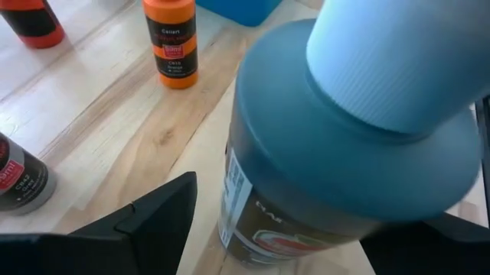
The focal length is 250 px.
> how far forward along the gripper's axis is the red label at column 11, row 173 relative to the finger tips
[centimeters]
1.4 centimeters
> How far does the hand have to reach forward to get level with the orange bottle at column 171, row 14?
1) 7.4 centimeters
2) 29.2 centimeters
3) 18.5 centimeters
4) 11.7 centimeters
1) 7.4 centimeters
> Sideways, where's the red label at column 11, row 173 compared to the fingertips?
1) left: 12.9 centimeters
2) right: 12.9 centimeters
1) left: 12.9 centimeters
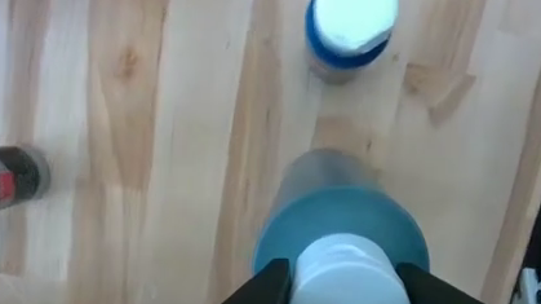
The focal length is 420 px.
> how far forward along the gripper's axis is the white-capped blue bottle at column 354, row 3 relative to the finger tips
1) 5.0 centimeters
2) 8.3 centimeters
1) 5.0 centimeters
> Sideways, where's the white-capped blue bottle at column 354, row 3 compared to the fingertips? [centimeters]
right: 0.6 centimeters
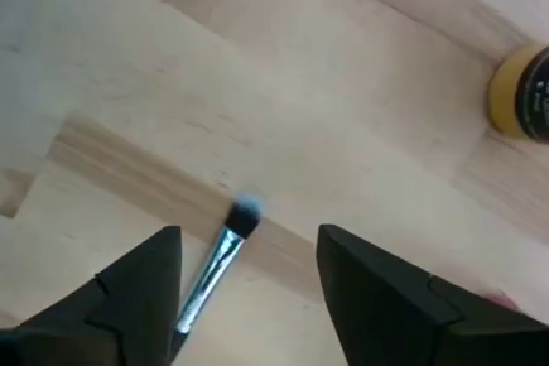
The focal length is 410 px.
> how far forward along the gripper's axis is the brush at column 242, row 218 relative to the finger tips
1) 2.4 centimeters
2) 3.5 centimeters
2) 3.5 centimeters
